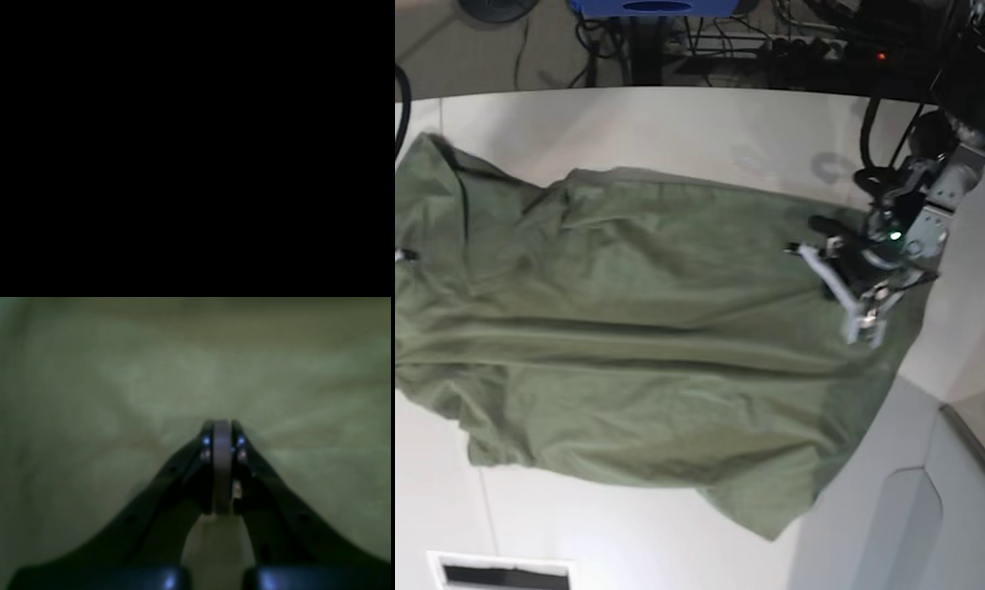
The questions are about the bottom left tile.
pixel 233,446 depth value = 4 inches.
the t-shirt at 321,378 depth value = 5 inches.
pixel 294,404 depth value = 5 inches.
